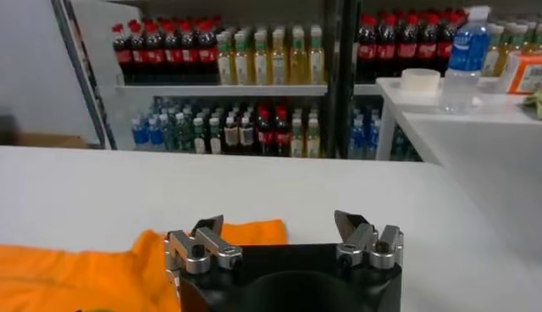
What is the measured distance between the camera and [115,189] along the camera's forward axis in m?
0.379

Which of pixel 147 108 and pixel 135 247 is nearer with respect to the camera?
pixel 135 247

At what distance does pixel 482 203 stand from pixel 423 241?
0.115 metres

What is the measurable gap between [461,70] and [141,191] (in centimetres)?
62.8

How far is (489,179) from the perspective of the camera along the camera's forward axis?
378 mm

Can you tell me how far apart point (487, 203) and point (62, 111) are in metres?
2.391

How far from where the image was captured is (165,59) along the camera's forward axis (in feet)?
3.638

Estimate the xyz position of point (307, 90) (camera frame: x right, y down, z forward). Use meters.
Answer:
(0.129, -0.262, 1.073)

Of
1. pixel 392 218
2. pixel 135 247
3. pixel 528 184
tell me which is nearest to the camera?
pixel 135 247

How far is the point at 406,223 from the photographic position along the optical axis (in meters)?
0.304

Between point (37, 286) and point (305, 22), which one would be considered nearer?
point (37, 286)

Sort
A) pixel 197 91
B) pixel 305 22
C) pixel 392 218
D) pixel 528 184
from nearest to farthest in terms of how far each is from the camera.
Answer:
pixel 392 218 < pixel 528 184 < pixel 197 91 < pixel 305 22

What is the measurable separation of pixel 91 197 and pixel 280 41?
86.6 cm

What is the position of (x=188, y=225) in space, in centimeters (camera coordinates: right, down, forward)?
(-9.6, 7.3, 31.2)

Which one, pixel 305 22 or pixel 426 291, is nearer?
pixel 426 291

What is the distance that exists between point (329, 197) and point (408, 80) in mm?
592

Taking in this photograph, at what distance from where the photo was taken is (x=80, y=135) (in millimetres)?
2013

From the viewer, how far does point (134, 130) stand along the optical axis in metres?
1.249

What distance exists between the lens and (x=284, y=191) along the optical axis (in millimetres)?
363

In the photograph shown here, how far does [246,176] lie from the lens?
0.396 m

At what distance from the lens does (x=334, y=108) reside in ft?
3.303

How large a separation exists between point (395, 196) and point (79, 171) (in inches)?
17.97

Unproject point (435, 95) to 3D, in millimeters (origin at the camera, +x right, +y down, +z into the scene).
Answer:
(425, -167, 732)
